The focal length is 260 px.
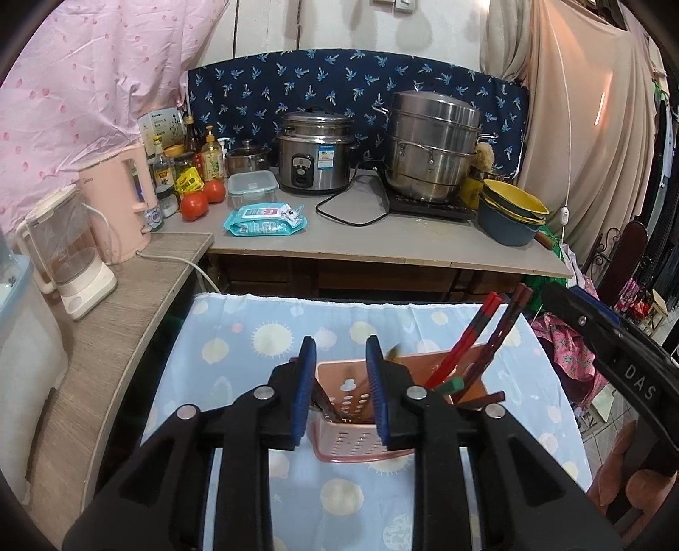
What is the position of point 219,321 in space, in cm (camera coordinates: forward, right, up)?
(40.4, -20.5, -7.9)

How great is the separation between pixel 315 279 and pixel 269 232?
217 millimetres

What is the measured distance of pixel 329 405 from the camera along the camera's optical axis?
0.505 ft

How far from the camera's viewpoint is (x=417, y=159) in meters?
0.650

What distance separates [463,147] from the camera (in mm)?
620

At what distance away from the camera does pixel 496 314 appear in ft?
1.576

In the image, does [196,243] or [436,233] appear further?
[436,233]

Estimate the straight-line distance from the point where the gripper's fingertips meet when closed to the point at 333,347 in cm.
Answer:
27.5

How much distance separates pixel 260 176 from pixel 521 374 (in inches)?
33.91

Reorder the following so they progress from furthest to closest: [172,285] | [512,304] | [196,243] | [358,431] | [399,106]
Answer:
[399,106] > [196,243] > [172,285] > [512,304] > [358,431]

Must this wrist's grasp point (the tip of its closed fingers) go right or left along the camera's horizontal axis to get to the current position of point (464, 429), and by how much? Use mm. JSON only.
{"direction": "right", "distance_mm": 36}

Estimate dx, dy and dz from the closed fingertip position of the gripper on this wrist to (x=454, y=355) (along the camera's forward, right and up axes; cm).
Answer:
(9.7, 11.1, -4.4)

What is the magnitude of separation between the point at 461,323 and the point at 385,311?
152 mm

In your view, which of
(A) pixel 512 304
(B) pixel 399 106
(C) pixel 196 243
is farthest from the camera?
(B) pixel 399 106

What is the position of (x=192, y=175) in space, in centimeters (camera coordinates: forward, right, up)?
(74.3, -50.5, 34.1)

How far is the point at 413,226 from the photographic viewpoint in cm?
69.2

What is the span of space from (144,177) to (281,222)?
0.342 meters

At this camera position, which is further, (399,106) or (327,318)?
(399,106)

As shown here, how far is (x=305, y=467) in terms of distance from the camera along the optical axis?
9.69 inches

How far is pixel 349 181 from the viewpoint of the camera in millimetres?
876

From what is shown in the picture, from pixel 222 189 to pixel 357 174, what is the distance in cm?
55.5

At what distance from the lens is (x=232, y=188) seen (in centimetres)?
67.9

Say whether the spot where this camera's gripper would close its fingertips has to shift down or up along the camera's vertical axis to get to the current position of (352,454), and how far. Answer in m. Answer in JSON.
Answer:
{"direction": "down", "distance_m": 0.164}

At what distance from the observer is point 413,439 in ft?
0.205

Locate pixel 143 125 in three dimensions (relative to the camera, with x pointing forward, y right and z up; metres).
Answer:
(0.625, -0.716, 0.545)

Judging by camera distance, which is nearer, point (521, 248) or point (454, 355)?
point (454, 355)

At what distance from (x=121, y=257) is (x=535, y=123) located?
4.680 feet
